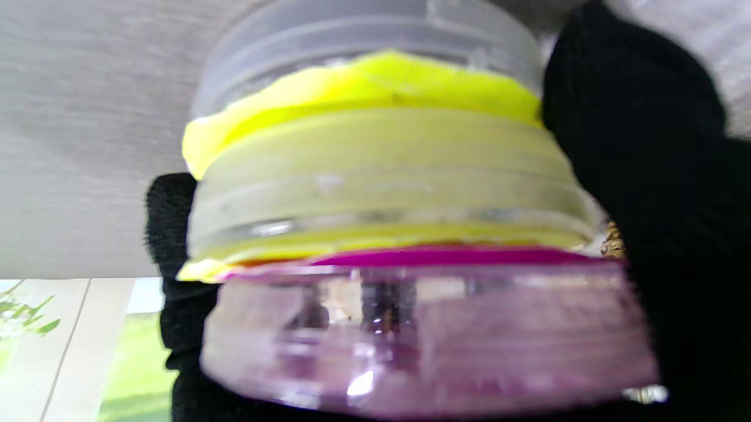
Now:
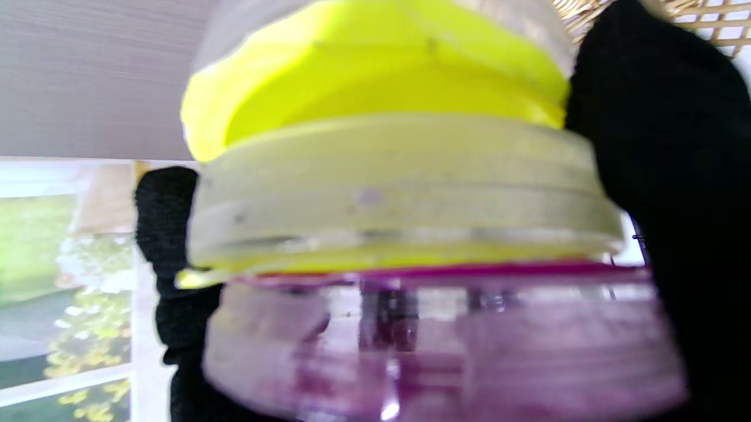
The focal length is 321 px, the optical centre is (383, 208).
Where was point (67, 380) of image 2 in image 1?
out of view
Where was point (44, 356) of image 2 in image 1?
out of view
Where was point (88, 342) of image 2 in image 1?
out of view
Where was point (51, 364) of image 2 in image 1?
out of view
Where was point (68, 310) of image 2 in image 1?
out of view
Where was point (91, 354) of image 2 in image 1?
out of view
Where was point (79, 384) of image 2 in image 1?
out of view
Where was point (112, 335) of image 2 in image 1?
out of view
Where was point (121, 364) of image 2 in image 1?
out of view
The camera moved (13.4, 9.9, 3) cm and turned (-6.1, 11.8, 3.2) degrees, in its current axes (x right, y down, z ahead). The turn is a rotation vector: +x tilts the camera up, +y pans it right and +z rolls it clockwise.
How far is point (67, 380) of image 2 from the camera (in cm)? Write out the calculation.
Match in image 1: out of view, so can't triangulate
Estimated depth ~ 27.9 cm
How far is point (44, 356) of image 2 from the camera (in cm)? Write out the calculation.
Match in image 1: out of view, so can't triangulate
Estimated depth ~ 27.6 cm
